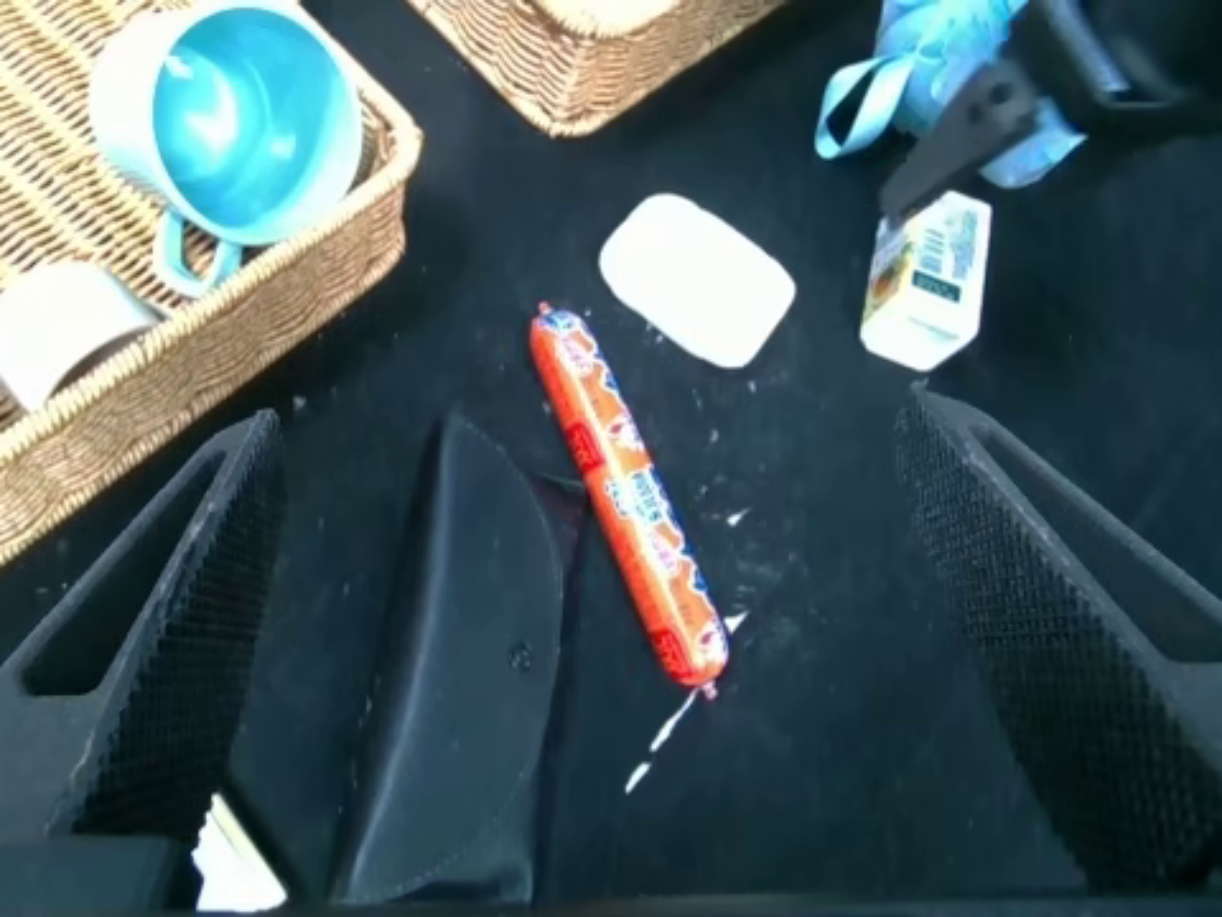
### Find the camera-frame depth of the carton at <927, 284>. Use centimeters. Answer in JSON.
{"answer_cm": 37.4}

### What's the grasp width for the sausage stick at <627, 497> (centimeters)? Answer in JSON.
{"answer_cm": 2.7}

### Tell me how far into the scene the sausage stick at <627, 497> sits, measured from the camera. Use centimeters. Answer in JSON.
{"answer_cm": 32.5}

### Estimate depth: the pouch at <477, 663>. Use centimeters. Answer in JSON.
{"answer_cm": 28.1}

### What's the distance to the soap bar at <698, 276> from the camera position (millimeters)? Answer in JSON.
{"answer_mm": 389}

